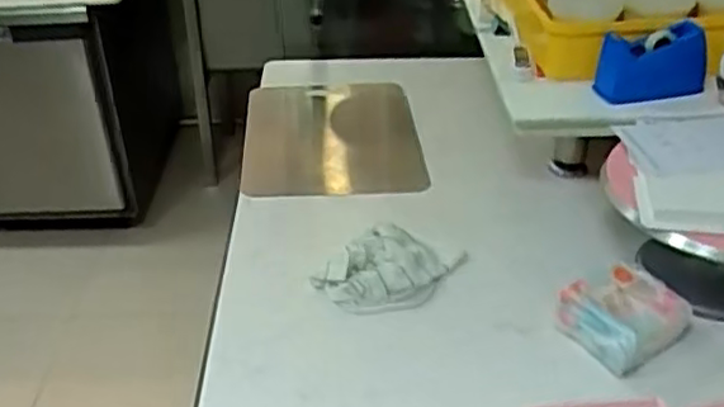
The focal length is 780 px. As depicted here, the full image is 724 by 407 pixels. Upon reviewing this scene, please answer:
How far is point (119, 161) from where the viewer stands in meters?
2.412

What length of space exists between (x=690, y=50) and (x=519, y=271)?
15.18 inches

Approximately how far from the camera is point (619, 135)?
107.5 centimetres

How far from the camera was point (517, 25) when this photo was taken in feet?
4.568

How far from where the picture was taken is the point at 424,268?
100.1cm

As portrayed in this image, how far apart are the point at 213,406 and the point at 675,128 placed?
2.269ft

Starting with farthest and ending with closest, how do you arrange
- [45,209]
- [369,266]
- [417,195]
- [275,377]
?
[45,209], [417,195], [369,266], [275,377]

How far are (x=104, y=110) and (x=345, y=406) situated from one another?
1.632m

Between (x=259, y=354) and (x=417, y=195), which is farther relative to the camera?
(x=417, y=195)

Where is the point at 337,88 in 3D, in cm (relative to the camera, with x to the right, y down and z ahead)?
(-4.8, -22.1, 149.3)

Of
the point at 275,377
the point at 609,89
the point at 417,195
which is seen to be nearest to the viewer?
the point at 275,377

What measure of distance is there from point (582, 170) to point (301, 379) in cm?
61.9

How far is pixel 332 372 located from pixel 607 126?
51.6 cm

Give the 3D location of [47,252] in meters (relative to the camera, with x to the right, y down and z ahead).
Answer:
(-1.108, 0.174, 2.651)

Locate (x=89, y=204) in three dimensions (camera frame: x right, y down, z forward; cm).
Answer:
(-90.1, 0.4, 250.1)

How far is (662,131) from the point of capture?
105.0 cm

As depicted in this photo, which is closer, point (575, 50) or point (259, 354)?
point (259, 354)

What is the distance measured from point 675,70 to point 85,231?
6.855 ft

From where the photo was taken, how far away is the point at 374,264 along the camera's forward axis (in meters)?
1.007

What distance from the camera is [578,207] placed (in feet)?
3.657

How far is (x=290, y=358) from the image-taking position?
915 millimetres

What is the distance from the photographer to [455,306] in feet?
3.240

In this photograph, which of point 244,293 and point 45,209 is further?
point 45,209
